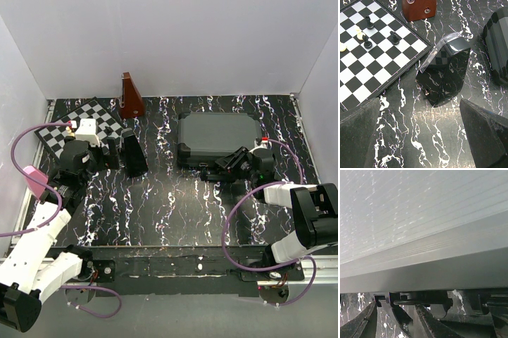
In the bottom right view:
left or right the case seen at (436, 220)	right
